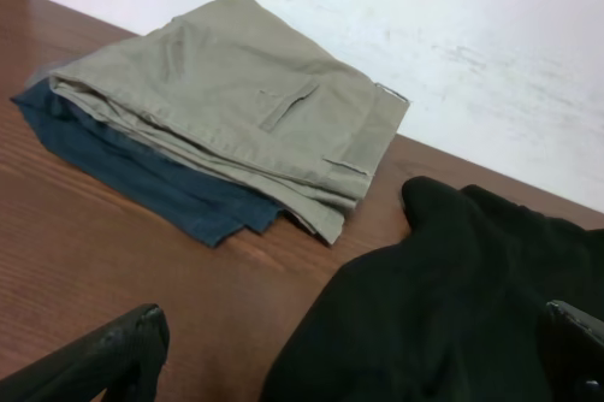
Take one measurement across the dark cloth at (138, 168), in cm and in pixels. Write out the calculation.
Actual size ≈ 22.0 cm
Edge pixels: (12, 100), (256, 232)
Apparent size = √((256 - 12)² + (232 - 100)²) = 277 px
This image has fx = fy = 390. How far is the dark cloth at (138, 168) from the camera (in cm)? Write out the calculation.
Distance from the camera = focal length × actual size / apparent size = 390 × 22.0 / 277 = 31.0 cm
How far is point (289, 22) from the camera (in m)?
0.529
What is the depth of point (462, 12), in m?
0.499
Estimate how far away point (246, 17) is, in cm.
44.7
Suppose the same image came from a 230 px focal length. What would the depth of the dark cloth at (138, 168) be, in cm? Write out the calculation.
Distance from the camera = focal length × actual size / apparent size = 230 × 22.0 / 277 = 18.3 cm
